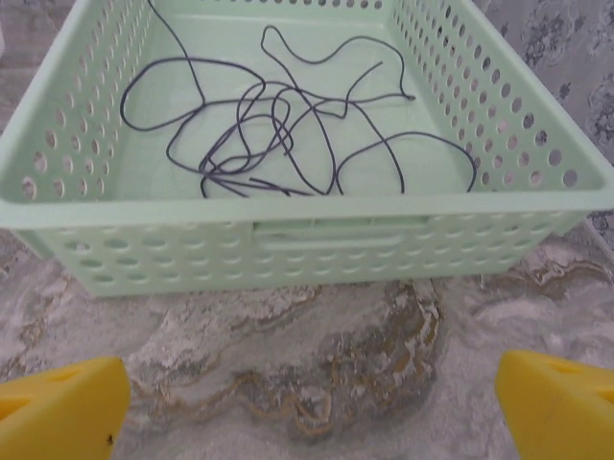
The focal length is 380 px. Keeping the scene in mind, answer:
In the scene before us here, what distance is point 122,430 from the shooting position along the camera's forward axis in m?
0.159

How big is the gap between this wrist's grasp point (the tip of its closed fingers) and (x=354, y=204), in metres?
0.065

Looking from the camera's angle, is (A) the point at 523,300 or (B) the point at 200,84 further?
(B) the point at 200,84

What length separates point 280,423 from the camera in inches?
6.57

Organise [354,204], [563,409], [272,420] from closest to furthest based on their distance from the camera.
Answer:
[563,409] < [354,204] < [272,420]

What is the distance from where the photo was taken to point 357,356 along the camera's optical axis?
188 mm

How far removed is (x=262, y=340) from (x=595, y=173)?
0.176 metres

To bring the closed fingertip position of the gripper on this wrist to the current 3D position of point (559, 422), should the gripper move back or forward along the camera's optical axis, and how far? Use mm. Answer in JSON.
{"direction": "back", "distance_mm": 21}

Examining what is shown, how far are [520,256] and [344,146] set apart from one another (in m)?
0.139

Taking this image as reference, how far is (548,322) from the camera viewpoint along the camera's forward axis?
0.692 ft

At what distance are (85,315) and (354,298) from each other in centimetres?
13.9

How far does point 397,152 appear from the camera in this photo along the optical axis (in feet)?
0.910

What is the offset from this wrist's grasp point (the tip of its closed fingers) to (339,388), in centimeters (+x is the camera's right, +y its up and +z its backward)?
(1.4, -4.0, -8.5)

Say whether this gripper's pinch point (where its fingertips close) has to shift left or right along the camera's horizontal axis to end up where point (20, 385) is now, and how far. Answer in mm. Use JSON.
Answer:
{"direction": "left", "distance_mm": 60}

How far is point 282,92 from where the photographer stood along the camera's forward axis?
0.308 metres

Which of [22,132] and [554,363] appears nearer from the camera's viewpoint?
[554,363]

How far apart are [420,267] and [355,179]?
8.8 cm

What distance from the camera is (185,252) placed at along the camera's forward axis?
15.6 cm

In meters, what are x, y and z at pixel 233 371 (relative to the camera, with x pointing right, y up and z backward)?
(-0.036, -0.067, -0.178)

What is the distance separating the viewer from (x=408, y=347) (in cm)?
19.4

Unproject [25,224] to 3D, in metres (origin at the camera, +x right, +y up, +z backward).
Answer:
(-0.091, 0.002, -0.119)

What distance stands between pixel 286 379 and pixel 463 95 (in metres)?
0.226

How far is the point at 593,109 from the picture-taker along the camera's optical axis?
321mm

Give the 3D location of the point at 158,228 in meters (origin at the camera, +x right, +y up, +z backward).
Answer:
(-0.056, 0.001, -0.140)

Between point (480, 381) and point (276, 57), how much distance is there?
0.301 metres

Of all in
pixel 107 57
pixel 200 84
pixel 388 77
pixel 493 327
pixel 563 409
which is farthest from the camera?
pixel 388 77

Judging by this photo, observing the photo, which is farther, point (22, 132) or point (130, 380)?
point (130, 380)
